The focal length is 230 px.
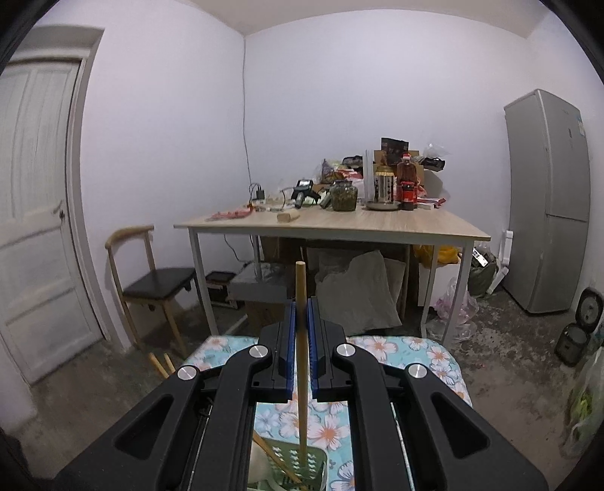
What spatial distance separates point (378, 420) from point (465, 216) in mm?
2163

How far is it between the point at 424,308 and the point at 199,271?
1.268 m

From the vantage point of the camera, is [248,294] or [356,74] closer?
[248,294]

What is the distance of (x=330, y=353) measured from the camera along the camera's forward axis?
7.9cm

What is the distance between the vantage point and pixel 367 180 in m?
1.129

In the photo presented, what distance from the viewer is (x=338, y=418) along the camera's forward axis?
0.309 m

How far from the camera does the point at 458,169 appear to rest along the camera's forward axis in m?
1.555

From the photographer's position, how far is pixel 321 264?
53.04 inches

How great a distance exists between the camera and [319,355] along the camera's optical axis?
78mm

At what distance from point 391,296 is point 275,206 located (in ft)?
2.813

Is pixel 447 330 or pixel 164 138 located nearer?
pixel 447 330

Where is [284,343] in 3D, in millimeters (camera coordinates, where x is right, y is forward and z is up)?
(-6, 86, -37)

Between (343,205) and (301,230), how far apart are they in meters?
0.354

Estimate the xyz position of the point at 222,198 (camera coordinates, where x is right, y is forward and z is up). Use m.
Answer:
(-0.681, 1.952, 0.451)

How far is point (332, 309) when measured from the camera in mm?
1205

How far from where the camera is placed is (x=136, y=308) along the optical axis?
1177 millimetres
